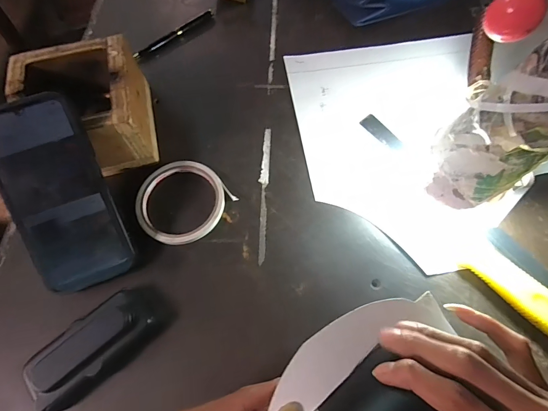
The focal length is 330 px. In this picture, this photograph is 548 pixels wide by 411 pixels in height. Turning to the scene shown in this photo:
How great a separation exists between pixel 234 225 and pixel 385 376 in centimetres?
19.2

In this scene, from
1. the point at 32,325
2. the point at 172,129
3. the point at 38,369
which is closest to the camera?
the point at 38,369

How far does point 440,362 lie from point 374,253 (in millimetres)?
133

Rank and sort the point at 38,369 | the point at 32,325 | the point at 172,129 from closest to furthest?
the point at 38,369 < the point at 32,325 < the point at 172,129

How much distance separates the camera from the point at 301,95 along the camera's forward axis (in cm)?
40.4

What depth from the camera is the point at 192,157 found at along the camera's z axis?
373 millimetres

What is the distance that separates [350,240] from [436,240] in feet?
0.279

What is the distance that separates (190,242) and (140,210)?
6.3 centimetres

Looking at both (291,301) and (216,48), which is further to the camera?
(216,48)

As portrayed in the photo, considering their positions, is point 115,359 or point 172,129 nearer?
point 115,359

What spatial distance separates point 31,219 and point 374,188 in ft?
1.092

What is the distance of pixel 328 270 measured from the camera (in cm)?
32.3

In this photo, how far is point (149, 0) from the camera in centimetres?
48.9

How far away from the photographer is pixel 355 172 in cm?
36.3

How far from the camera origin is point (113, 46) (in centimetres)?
33.8

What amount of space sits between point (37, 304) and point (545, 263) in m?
0.490

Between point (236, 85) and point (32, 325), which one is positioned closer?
point (32, 325)

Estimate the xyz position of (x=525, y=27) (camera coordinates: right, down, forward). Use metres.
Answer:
(0.135, -0.095, 0.175)

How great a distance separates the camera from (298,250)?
330mm

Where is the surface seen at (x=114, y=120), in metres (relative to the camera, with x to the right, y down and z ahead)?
(-0.147, -0.079, 0.299)

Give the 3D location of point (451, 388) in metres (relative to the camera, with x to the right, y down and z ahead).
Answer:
(0.099, 0.102, 0.188)

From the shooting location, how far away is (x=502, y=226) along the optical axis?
33.7 centimetres

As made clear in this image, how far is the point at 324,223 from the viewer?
33.9 centimetres
